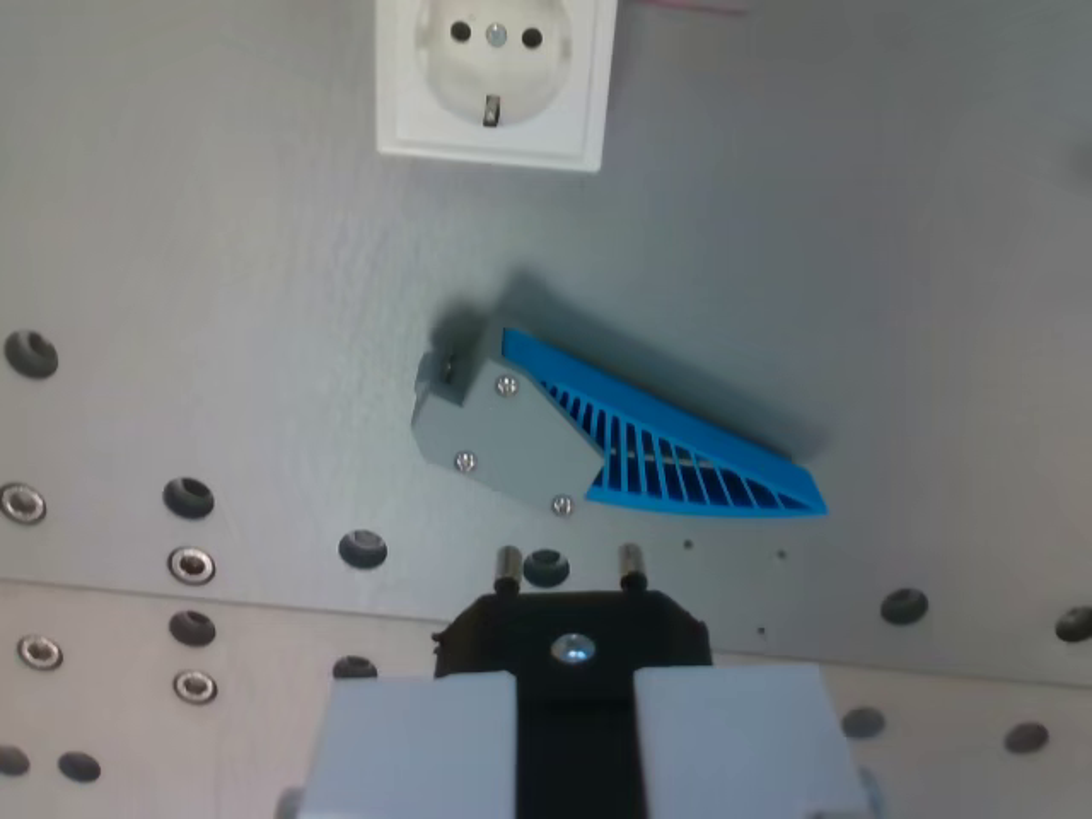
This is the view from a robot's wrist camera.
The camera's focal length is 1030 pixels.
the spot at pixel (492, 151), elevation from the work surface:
48mm
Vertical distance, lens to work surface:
325mm
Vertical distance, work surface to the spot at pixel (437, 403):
40mm
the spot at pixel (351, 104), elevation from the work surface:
0mm
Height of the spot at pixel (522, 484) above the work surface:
41mm
